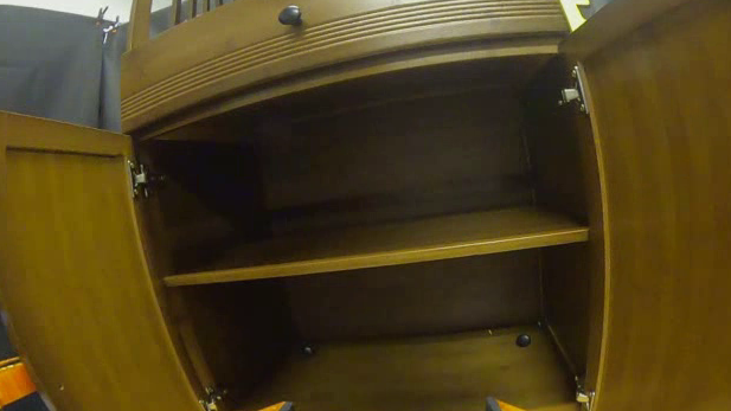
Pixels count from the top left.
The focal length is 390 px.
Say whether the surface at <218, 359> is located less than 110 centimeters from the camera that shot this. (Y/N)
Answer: Y.
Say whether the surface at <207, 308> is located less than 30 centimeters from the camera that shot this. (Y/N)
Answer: N.
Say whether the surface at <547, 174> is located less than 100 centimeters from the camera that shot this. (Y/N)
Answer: Y.
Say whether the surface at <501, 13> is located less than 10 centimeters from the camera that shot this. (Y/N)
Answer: N.
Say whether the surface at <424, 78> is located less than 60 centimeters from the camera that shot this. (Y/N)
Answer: Y.
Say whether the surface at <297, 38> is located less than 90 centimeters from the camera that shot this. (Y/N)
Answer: Y.
